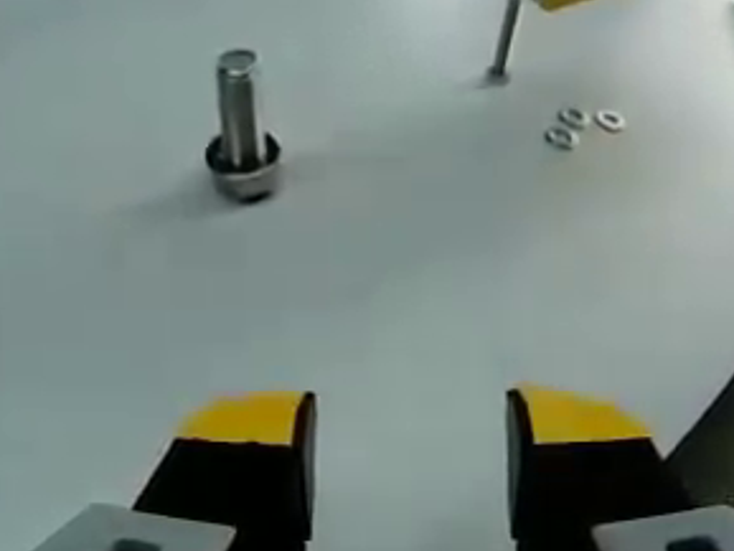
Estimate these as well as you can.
Depth of the thin upright pin located at <506, 36> from the viewer? 30.9 cm
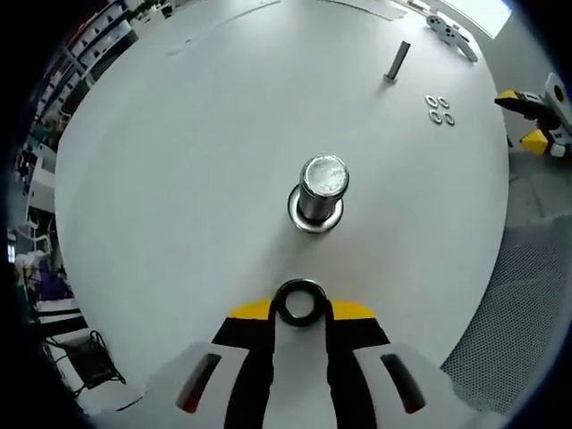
Depth of the threaded stud located at <319, 189> from the viewer? 6.9 cm
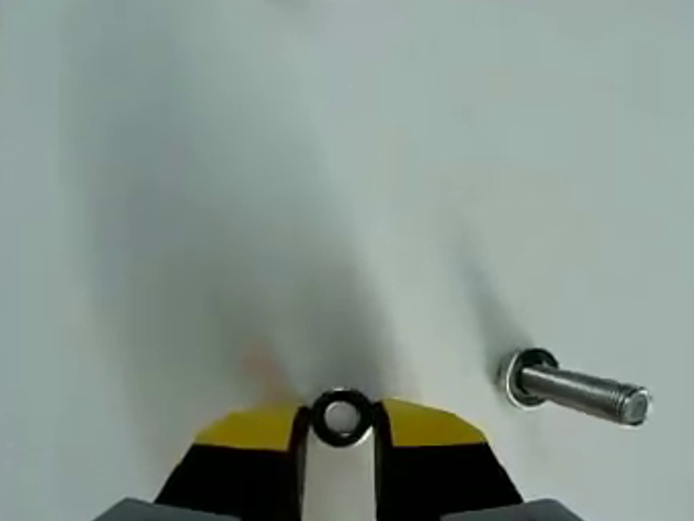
Depth of the short steel bolt located at <576, 389> from the viewer? 9.9 cm
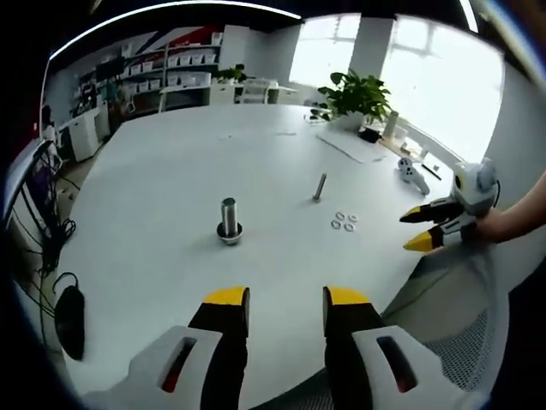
Depth of the white controller located at <413, 173> from the viewer? 49.8 cm
